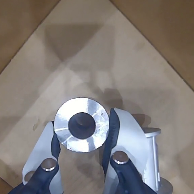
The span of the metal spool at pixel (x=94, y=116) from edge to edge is 0.038 meters.
